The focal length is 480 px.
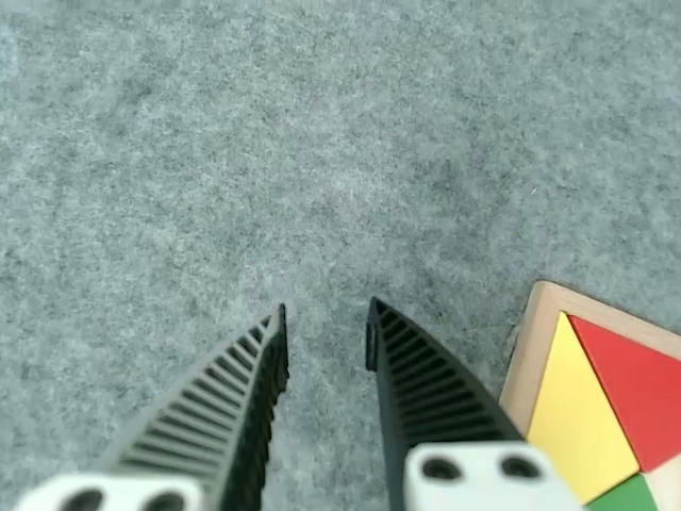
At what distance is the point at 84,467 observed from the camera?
0.16 metres

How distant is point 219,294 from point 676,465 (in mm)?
195

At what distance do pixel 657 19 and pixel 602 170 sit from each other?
0.315ft

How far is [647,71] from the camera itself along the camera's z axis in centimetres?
23.8

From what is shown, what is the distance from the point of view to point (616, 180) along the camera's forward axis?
22.3 centimetres

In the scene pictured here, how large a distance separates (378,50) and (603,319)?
0.492 feet

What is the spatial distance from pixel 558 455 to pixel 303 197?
13.9cm

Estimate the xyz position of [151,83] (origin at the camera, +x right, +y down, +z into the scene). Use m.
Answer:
(-0.075, -0.070, 0.194)

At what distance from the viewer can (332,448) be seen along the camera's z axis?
0.18m

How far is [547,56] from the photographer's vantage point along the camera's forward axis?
22.9 cm

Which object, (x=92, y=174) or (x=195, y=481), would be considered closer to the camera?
(x=195, y=481)

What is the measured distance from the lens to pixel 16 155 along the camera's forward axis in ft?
0.58

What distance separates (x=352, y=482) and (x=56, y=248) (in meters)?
0.14

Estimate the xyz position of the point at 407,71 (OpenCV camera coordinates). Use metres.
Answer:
(0.030, -0.083, 0.215)

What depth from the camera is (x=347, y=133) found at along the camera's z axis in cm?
20.4

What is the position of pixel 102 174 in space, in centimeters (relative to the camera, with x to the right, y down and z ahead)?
(-8.9, -3.1, 18.2)

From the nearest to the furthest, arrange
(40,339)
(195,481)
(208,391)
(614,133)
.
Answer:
(195,481) → (208,391) → (40,339) → (614,133)

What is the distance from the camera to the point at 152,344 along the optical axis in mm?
174

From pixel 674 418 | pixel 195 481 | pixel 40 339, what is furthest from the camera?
pixel 674 418

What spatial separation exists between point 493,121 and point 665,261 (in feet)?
0.33

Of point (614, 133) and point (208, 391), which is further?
point (614, 133)

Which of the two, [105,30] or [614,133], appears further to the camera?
[614,133]

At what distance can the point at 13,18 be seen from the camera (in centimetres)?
18.9
